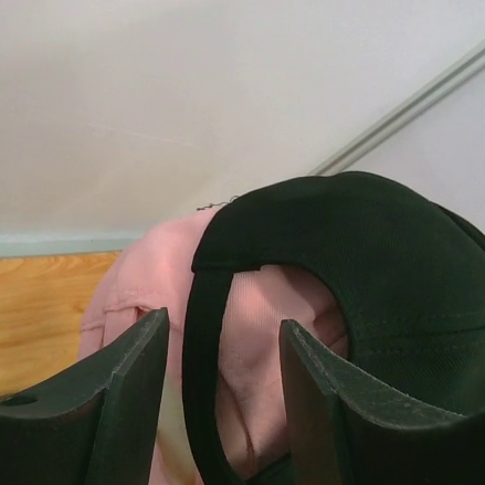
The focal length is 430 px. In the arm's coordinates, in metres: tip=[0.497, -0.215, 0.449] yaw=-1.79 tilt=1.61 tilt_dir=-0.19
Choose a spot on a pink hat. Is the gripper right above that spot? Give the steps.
Pink hat: pixel (149, 276)
Spot straight below the gripper: (185, 348)
Offset right in the picture ≈ -0.014 m
Offset up in the picture ≈ 0.038 m
Picture right, in the arm's axes = (cos(yaw), sin(yaw)) = (cos(-1.79), sin(-1.79)) = (-0.217, -0.976)
Picture up, in the arm's axes = (-sin(yaw), cos(yaw)) = (0.976, -0.217)
Move = offset right * picture right + offset up * picture up = -0.014 * (-0.217, -0.976) + 0.038 * (0.976, -0.217) = (0.040, 0.005) m
New position = tip + move = (0.497, -0.215) + (0.040, 0.005) = (0.537, -0.210) m
Length of the move = sqrt(0.040^2 + 0.005^2) = 0.040 m
Lined up (within 0.02 m)? 0.040 >= 0.02, so no
